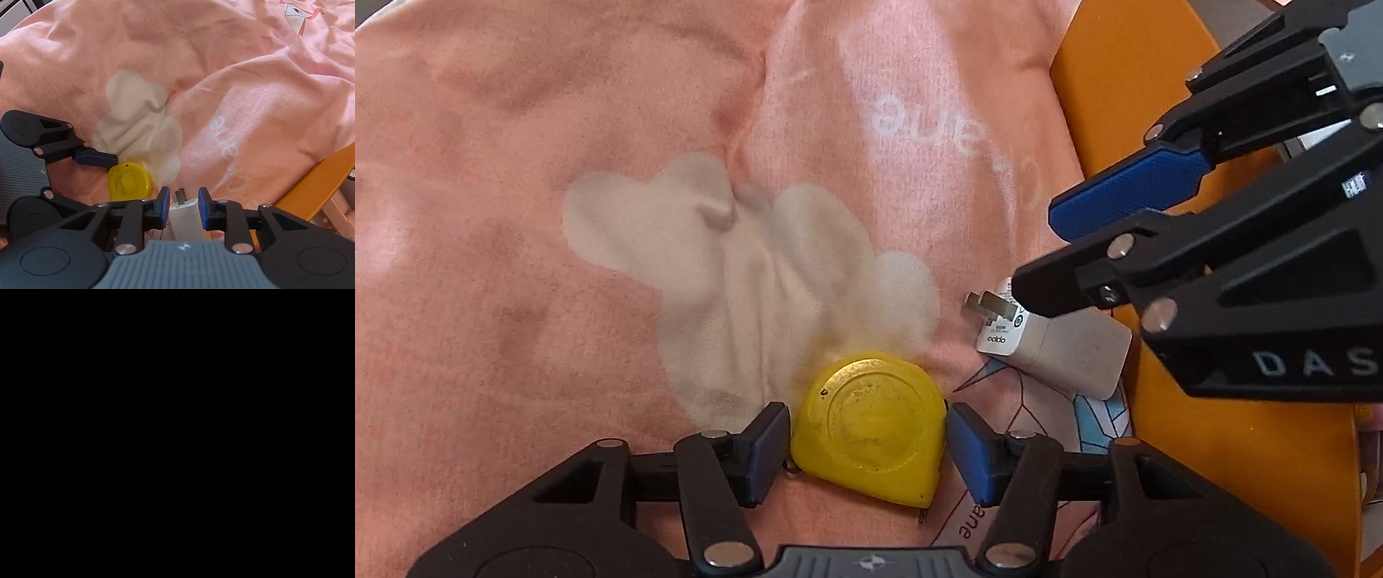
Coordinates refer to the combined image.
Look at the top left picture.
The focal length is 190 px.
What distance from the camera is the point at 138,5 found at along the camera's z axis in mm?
203

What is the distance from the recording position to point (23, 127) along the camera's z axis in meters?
0.130

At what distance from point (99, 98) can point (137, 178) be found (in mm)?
95

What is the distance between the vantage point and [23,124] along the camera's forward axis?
0.433ft

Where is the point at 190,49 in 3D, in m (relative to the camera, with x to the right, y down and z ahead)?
(0.015, -0.115, 0.222)

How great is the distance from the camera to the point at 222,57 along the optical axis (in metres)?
0.219

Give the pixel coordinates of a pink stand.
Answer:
[352, 215]

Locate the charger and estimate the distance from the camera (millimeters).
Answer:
[184,211], 184 millimeters

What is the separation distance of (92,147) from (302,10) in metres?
0.445

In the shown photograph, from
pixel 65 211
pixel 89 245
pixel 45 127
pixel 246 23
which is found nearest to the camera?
pixel 89 245

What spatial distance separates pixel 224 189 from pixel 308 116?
0.133 metres

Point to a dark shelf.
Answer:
(6, 6)

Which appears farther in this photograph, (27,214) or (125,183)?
(125,183)

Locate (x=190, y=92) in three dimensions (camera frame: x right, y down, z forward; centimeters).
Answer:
(1.5, -5.7, 21.5)

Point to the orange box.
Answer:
(318, 178)

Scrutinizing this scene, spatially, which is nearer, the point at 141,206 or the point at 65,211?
the point at 141,206

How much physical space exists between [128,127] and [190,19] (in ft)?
0.502

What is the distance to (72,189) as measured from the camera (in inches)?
8.31

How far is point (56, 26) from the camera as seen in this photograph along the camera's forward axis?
0.170m

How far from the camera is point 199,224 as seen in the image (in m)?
0.184

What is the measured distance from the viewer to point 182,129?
0.219 m
